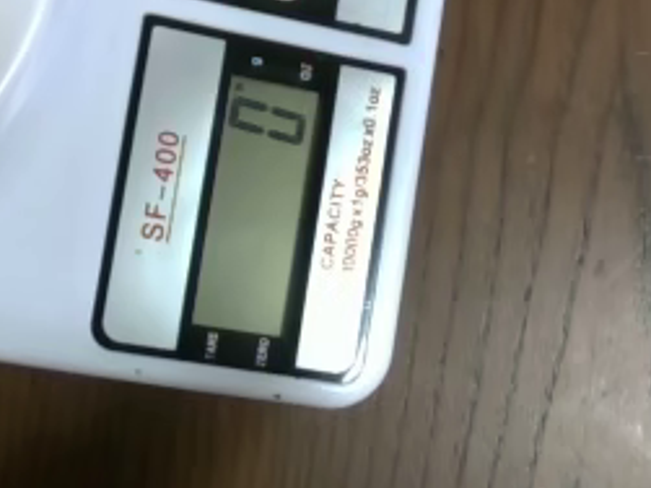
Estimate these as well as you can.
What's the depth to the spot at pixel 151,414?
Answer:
Somewhere near 0.186 m.
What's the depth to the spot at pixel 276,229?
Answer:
Somewhere near 0.175 m.
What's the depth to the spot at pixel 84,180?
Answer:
Somewhere near 0.167 m.
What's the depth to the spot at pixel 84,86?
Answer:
Somewhere near 0.168 m.
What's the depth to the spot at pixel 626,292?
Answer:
Somewhere near 0.199 m.
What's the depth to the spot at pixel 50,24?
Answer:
Somewhere near 0.165 m.
